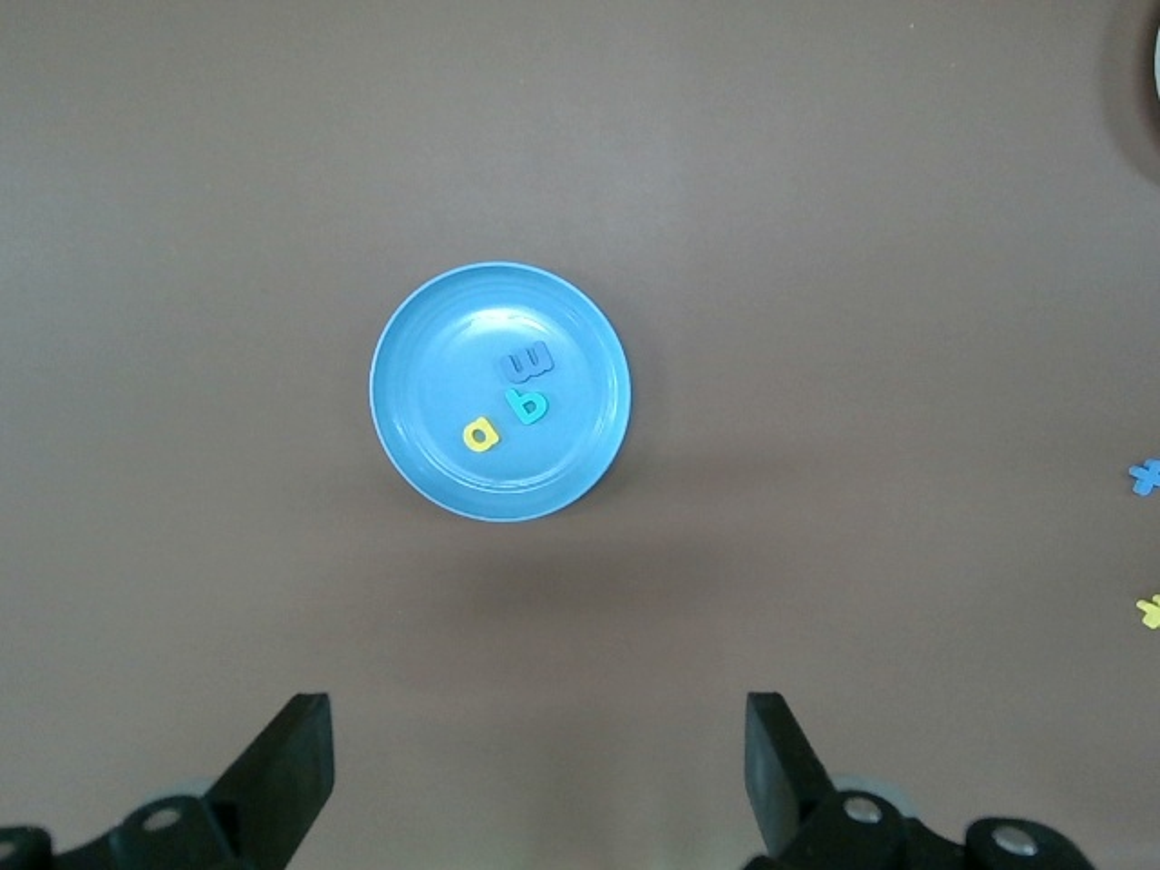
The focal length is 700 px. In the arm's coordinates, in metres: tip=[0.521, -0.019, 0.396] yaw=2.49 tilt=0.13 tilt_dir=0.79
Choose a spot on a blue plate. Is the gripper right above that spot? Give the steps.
Blue plate: at (501, 397)
Where the gripper would land: (580, 413)
Error right in the image ≈ -0.062 m
Error up in the image ≈ 0.013 m
Image right, in the arm's axes = (cos(yaw), sin(yaw)) = (cos(2.49), sin(2.49)) = (-0.795, 0.606)
Image up, in the arm's axes = (-sin(yaw), cos(yaw)) = (-0.606, -0.795)
Move = error right × image right + error up × image up = -0.062 × (-0.795, 0.606) + 0.013 × (-0.606, -0.795) = (0.041, -0.048) m
Target = tip + move = (0.521, -0.019) + (0.041, -0.048) = (0.562, -0.067) m
Distance to move = √(0.041² + (-0.048)²) = 0.063 m
Lined up (within 0.02 m)? 0.063 ≥ 0.02, so no
